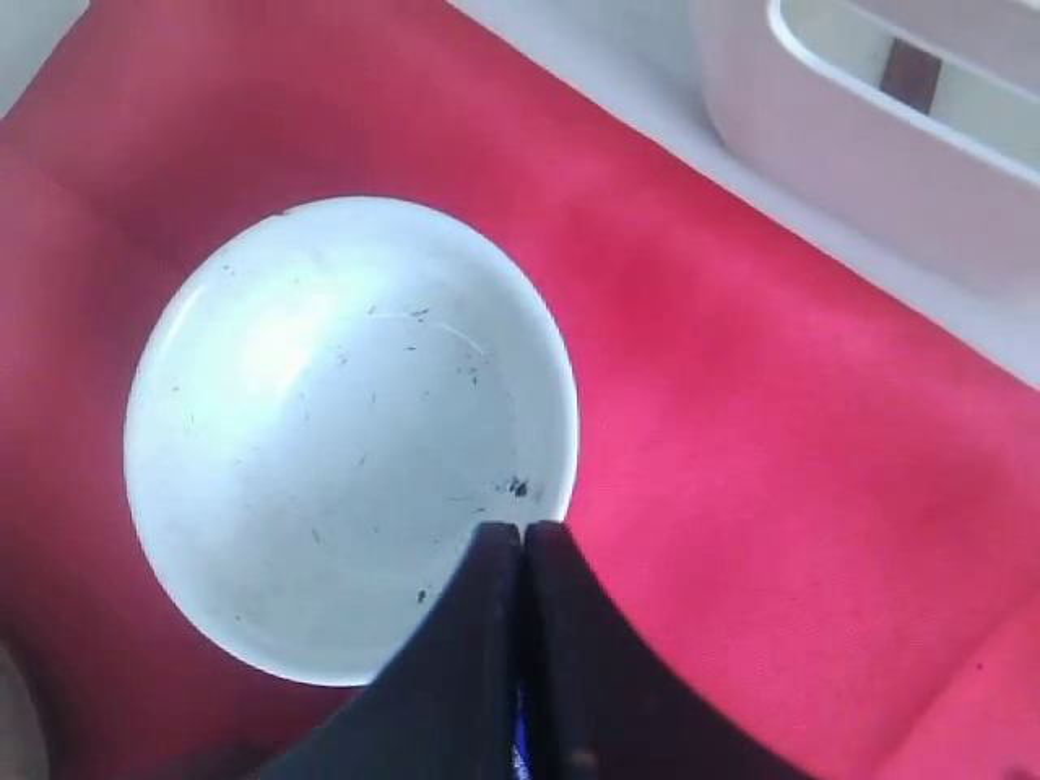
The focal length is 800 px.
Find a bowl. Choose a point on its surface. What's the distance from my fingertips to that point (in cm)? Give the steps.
Where the fingertips would meet: pixel (527, 584), depth ≈ 12.0 cm
Bowl: pixel (351, 397), depth ≈ 26.4 cm
Ahead = object depth - fingertip depth = 26.4 - 12.0 = 14.4 cm
Right of the fingertips ≈ -5.6 cm
Down from the fingertips ≈ -2.1 cm
Distance = sqrt(ahead^2 + right^2 + down^2) = sqrt(14.4^2 + (-5.6)^2 + (-2.1)^2) = 15.6 cm
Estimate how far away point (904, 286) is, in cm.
23.5
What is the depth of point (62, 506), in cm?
28.1
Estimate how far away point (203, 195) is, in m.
0.283
